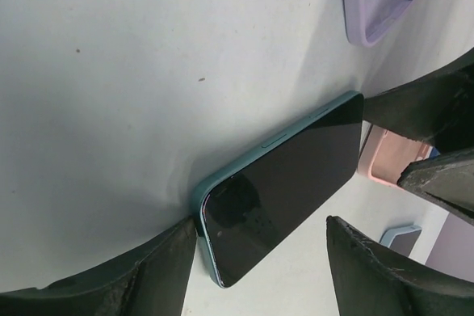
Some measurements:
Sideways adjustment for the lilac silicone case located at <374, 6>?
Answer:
right: 7.1 centimeters
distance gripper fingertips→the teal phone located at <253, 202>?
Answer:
about 1.6 centimeters
